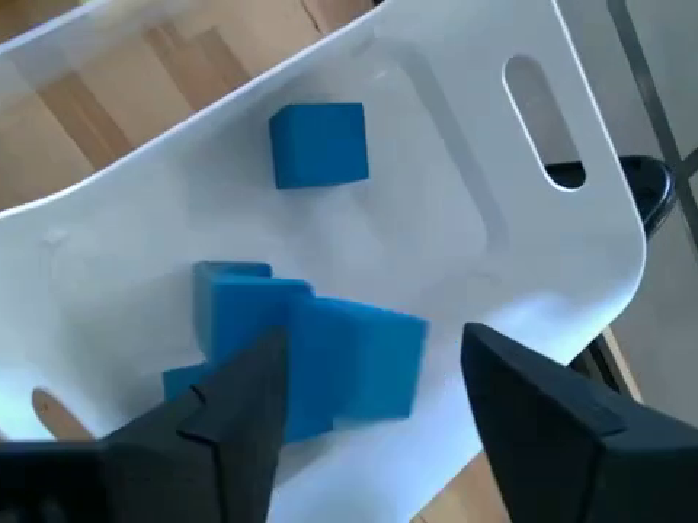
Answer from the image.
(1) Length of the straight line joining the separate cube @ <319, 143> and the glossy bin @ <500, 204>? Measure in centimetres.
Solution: about 10 centimeters
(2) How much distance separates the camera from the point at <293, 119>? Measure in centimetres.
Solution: about 17 centimeters
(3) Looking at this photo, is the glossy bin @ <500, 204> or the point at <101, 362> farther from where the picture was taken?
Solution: the glossy bin @ <500, 204>
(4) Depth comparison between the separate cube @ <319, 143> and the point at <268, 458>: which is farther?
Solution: the separate cube @ <319, 143>
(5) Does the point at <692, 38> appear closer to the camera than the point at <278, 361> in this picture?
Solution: no
